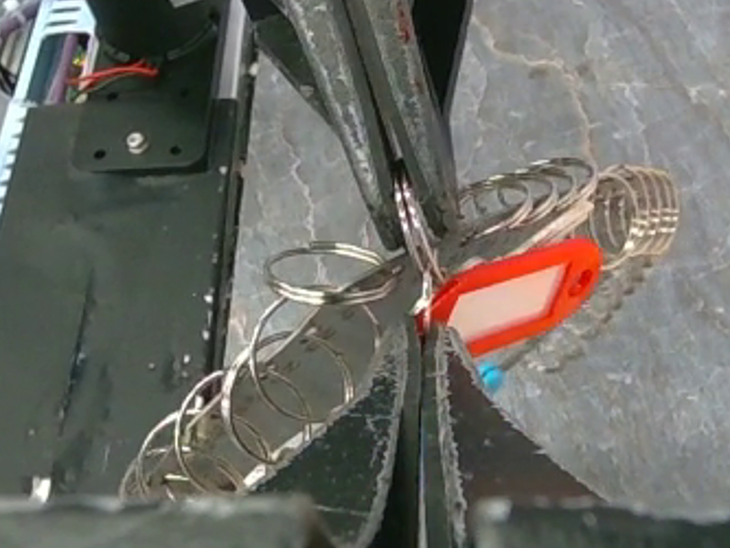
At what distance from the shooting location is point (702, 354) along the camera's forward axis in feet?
1.23

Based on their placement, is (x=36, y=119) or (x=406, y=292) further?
(x=36, y=119)

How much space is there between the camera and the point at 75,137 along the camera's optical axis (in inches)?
18.28

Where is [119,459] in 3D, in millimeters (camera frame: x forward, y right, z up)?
(380, -104, -79)

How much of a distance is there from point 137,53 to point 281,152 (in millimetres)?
100

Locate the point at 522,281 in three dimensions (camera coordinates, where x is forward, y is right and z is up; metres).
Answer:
(0.151, 0.028, -0.001)

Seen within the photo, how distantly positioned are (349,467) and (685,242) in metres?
0.35

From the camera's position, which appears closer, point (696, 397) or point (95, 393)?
point (696, 397)

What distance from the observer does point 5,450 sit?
386 mm

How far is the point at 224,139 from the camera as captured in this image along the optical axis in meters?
0.46

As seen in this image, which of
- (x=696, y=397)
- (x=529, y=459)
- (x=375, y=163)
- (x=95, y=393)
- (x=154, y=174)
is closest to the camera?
(x=529, y=459)

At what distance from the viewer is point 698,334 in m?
0.38

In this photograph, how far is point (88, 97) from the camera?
1.565 feet

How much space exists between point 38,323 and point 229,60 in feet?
0.58

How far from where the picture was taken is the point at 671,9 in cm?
47.7

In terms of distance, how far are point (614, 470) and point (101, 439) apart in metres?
0.22

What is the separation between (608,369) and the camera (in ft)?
1.23
